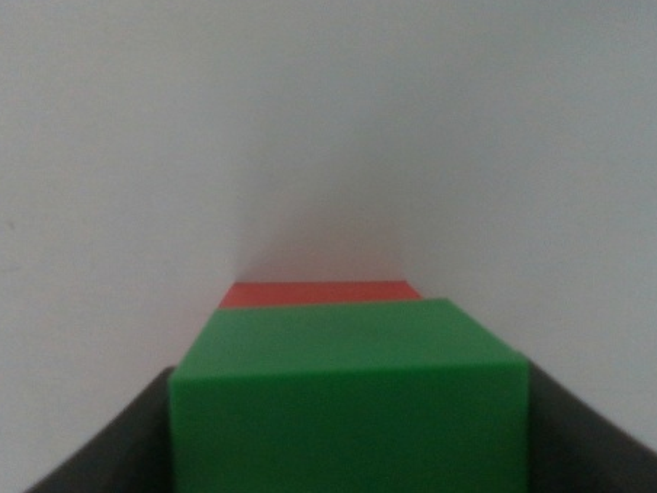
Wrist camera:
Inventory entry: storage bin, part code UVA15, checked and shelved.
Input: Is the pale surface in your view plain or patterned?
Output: Plain, with faint marks
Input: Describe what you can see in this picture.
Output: A green block is at the bottom of the view with a red block partly visible beyond it, against a plain pale grey surface, with dark shapes at the lower edges.
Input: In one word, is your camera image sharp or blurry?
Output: Blurry
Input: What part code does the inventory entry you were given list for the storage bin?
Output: The part code listed is UVA15.
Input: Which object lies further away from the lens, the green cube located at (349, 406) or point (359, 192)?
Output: Point (359, 192).
